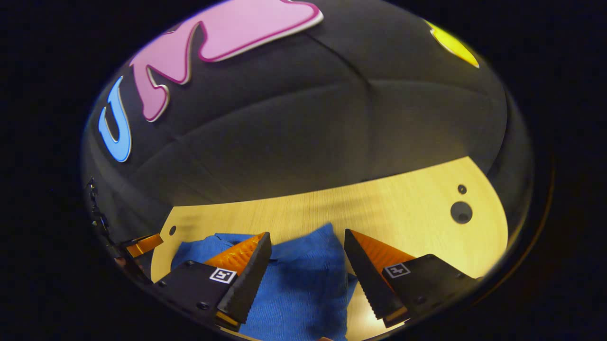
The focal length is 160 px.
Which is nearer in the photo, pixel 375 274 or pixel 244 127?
pixel 375 274

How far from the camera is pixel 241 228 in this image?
322mm

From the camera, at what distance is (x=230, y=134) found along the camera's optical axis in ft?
0.72

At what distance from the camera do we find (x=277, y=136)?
22.3 cm

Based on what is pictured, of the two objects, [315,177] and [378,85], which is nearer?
[378,85]

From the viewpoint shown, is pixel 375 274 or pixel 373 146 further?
pixel 373 146

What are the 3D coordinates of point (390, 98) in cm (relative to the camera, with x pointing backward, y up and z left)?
(-16.1, 11.9, -11.9)

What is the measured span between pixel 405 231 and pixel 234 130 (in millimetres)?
336

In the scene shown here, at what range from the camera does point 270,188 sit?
1.097 feet

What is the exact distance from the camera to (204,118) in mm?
189

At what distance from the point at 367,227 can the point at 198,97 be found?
364mm

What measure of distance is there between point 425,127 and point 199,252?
590mm

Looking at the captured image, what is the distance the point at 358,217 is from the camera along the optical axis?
0.26 m

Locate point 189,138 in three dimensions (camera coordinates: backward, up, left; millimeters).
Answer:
(-218, 76, 216)

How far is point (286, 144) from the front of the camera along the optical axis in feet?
0.78

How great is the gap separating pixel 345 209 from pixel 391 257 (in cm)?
19.8

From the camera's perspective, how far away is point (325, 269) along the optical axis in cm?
19.5

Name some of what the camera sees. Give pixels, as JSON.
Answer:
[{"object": "garment", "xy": [299, 284]}]
